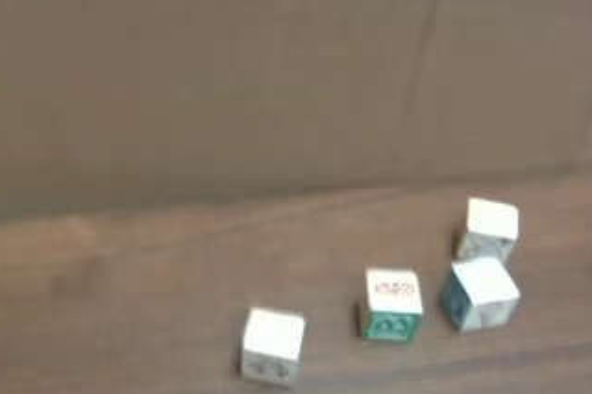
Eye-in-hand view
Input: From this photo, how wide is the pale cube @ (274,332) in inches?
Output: 1.2
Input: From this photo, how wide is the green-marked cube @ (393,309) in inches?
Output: 1.3
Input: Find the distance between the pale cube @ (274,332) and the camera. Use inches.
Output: 13.1
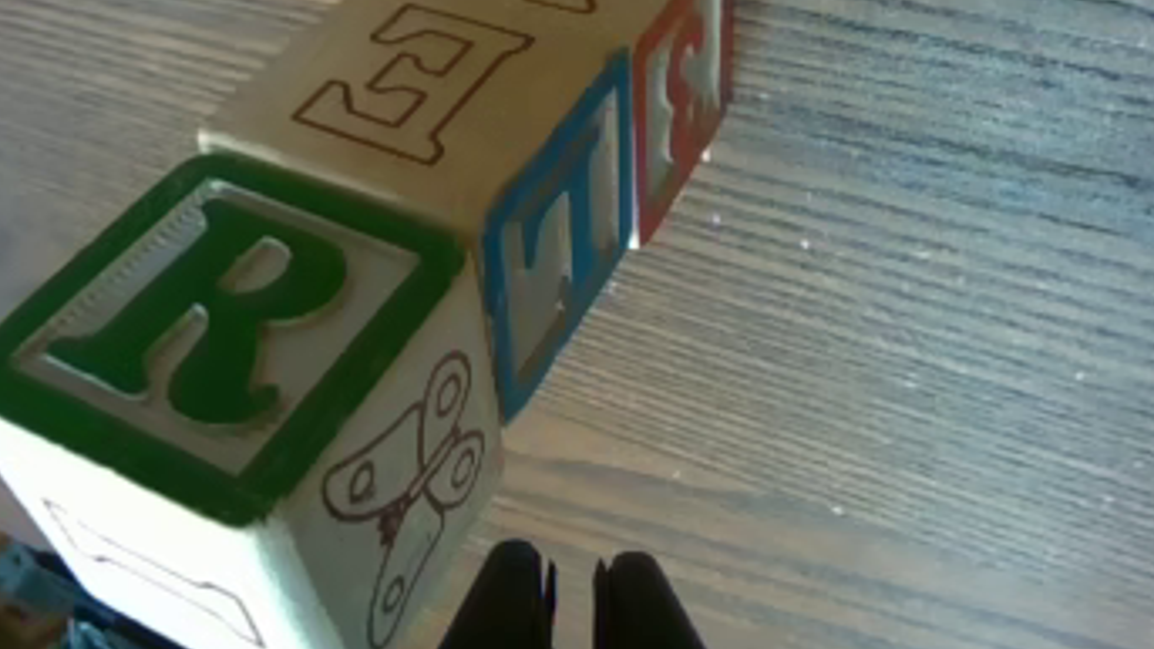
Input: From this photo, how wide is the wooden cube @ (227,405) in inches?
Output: 1.6
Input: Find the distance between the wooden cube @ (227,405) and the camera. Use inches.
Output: 3.1
